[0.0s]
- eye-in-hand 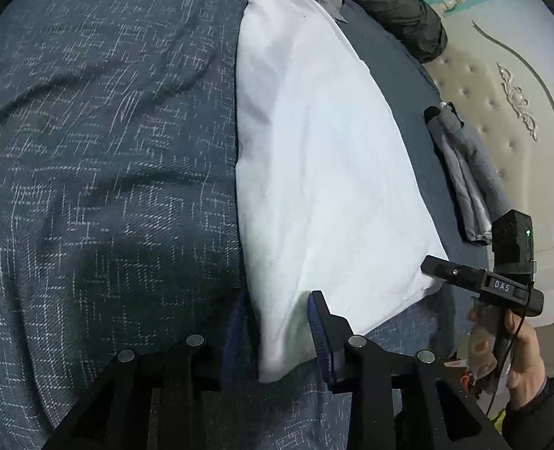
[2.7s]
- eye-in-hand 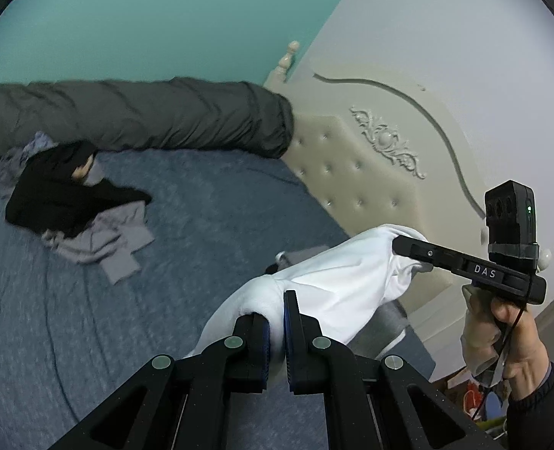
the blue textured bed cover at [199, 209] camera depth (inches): 26.8
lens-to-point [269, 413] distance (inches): 14.3
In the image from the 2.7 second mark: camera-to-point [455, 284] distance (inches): 22.8
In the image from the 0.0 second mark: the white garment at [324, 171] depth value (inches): 6.4
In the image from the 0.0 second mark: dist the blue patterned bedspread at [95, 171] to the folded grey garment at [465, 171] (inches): 22.9
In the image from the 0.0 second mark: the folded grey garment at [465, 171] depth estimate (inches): 14.9
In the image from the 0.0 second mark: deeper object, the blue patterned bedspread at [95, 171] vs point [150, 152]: point [150, 152]
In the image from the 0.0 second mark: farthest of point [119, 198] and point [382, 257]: point [382, 257]
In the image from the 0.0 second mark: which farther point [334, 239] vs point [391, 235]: point [391, 235]
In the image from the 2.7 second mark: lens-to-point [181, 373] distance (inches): 2.4
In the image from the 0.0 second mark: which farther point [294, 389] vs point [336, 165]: point [336, 165]
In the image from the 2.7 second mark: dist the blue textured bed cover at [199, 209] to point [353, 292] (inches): 23.9
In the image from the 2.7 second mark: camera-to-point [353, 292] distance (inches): 6.0
